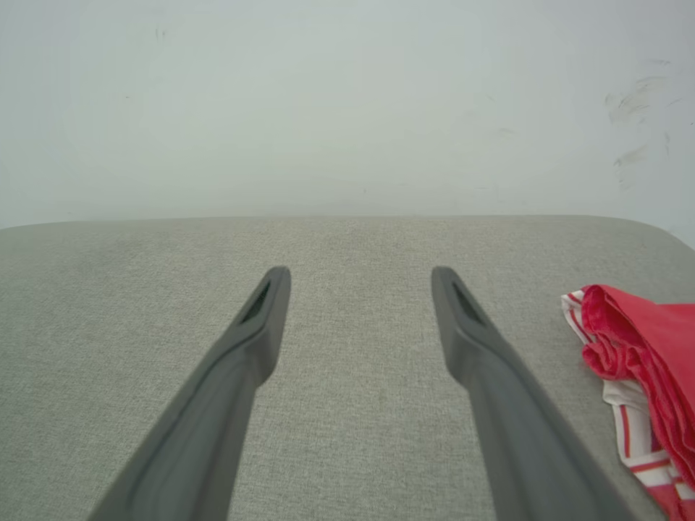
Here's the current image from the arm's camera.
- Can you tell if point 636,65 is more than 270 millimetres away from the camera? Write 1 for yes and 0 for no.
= 1
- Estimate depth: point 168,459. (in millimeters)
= 57
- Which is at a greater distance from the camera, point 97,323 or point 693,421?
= point 97,323
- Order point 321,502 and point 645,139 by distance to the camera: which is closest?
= point 321,502
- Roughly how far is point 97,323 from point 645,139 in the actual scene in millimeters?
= 782
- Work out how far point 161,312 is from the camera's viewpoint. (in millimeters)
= 344
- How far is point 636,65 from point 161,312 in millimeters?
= 702
